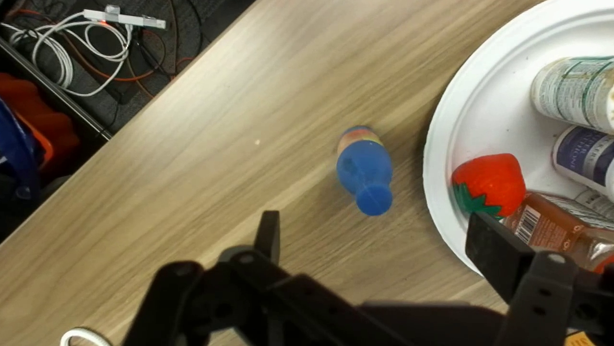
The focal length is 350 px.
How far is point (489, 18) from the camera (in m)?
0.23
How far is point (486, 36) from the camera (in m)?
0.24
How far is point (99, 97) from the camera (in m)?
1.40
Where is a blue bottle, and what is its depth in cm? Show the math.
Position in the image: (363, 159)
Edges: (337, 171), (392, 170)
Span in the image = √((392 - 337)² + (171 - 170)²) = 55 px
Physical span ≈ 3.1 cm
Distance = focal length · physical span / span in the image = 350 · 3.1 / 55 = 19.7 cm
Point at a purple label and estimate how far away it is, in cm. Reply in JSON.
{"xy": [585, 154], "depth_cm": 22.3}
